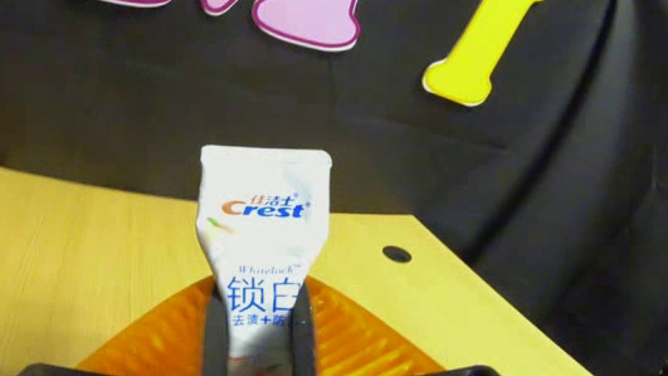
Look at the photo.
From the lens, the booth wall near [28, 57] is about 0.35 m away.
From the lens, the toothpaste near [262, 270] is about 0.13 m away.
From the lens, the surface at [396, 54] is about 0.53 m away.
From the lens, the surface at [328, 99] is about 0.54 m away.
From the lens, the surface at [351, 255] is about 0.62 m away.
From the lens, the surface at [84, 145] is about 0.46 m away.
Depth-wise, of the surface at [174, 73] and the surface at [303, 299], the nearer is the surface at [303, 299].
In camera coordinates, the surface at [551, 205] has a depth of 0.80 m.
